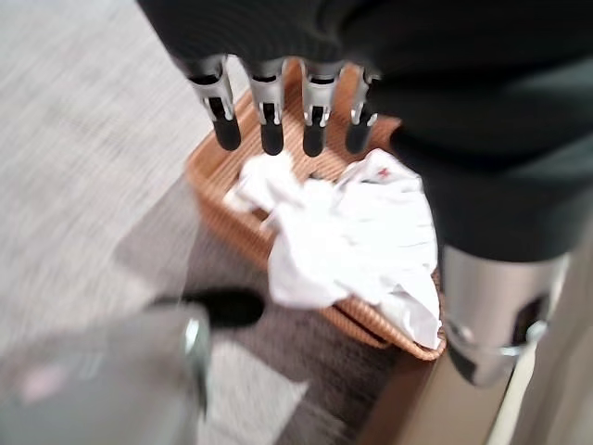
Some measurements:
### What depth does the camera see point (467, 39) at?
The distance from the camera to point (467, 39) is 0.045 metres.

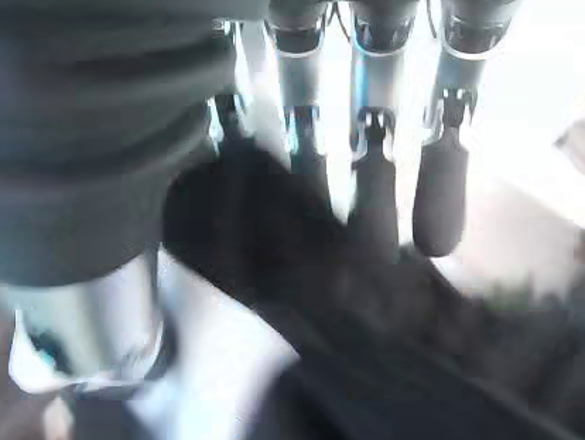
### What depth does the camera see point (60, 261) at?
The distance from the camera to point (60, 261) is 0.073 metres.

